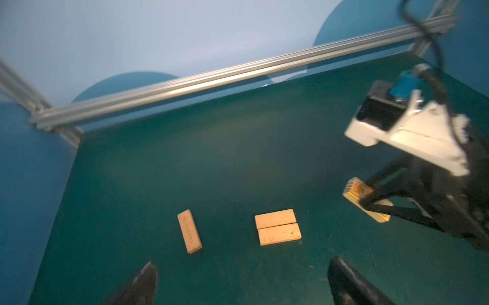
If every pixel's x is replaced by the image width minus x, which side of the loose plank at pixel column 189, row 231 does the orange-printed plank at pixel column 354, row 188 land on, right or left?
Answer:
left
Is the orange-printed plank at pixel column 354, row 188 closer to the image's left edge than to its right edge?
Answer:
no
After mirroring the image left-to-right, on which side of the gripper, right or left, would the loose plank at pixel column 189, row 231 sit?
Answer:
right
